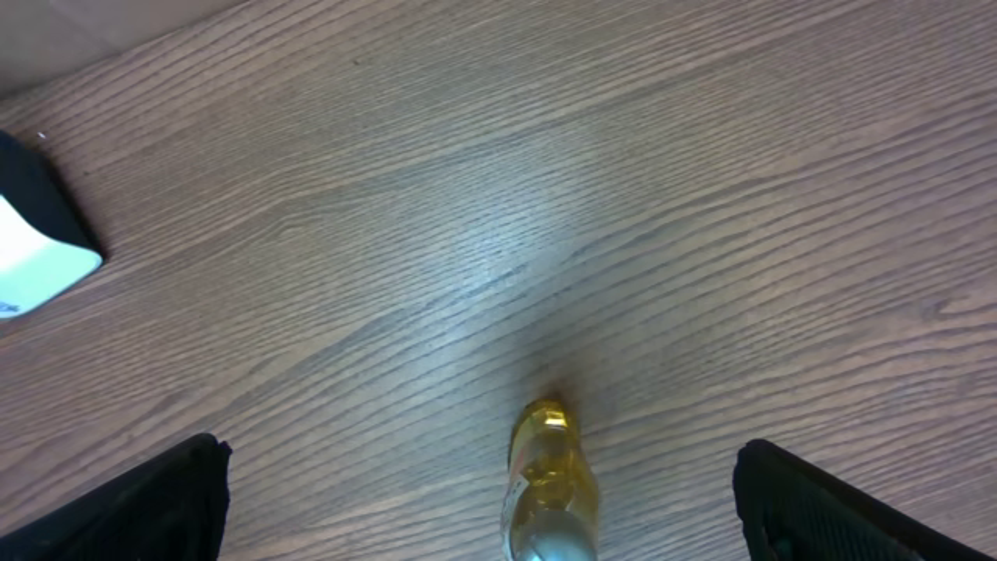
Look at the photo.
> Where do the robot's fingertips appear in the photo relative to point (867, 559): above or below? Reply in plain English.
In the photo, the robot's fingertips are above point (867, 559).
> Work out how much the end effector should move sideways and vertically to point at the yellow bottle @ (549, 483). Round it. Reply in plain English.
Roughly 1 in to the right and 4 in down.
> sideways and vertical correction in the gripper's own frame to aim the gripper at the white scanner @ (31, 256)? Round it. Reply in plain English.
The alignment correction needed for the white scanner @ (31, 256) in the gripper's own frame is 12 in to the left and 2 in down.
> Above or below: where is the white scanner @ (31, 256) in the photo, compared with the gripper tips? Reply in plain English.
In the photo, the white scanner @ (31, 256) is above the gripper tips.
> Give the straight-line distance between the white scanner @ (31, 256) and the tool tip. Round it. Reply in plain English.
That's about 15 in.
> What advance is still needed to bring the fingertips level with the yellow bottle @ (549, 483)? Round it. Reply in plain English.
Something like 3 in.
